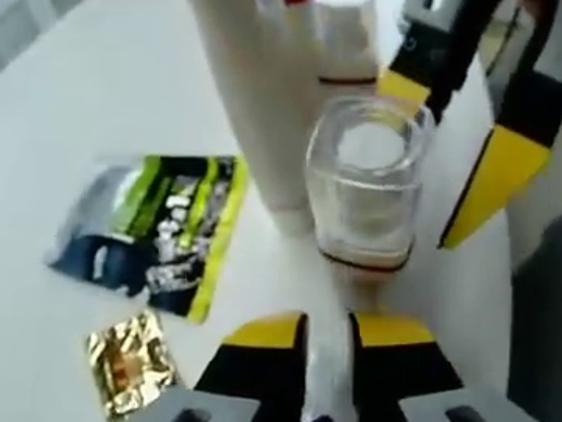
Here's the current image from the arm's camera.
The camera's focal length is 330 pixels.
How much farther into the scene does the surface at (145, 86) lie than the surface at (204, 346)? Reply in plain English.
Around 16 centimetres deeper.
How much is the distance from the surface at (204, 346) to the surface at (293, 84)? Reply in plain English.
About 14 centimetres, straight-line.
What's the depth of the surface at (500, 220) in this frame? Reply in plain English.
Around 17 centimetres.
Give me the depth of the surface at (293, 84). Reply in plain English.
Around 12 centimetres.
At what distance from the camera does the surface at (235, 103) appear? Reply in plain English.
Roughly 11 centimetres from the viewpoint.
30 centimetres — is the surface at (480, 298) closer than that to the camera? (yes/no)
yes
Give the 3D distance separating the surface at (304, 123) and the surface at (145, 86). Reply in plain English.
They're about 28 centimetres apart.
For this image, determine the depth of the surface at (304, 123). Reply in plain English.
The surface at (304, 123) sits about 13 centimetres away.
